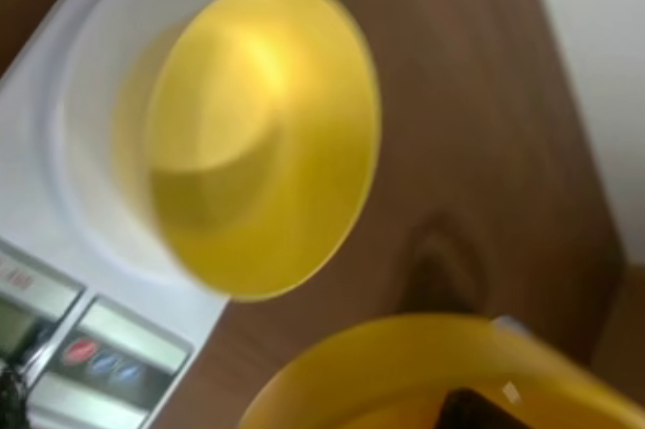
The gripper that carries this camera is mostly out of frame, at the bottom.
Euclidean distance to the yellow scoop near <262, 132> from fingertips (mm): 190
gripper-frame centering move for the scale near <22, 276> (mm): 85 to the left, then 55 down
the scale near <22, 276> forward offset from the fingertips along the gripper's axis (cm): 12.5
